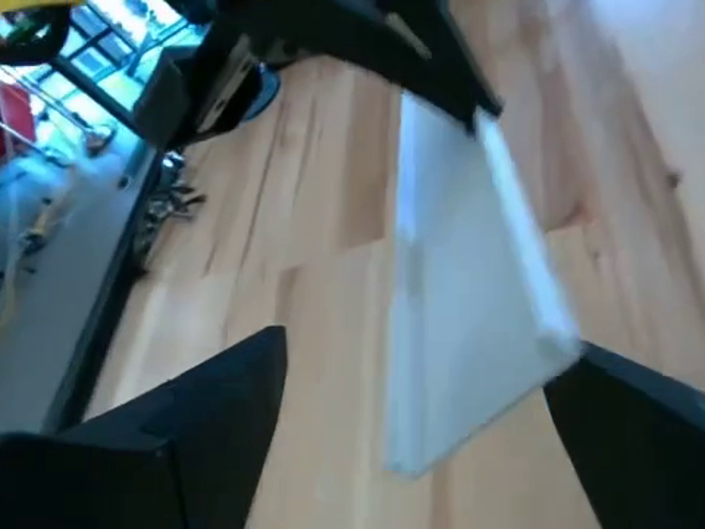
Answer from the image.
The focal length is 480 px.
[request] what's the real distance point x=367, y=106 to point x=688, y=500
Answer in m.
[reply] around 0.387 meters
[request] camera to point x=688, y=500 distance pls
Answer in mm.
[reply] around 61 millimeters
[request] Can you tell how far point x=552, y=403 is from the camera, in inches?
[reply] around 3.9 inches
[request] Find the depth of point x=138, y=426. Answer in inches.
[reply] around 2.4 inches
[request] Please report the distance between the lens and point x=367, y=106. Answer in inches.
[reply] around 16.1 inches
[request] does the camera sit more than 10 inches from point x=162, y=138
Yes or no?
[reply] no
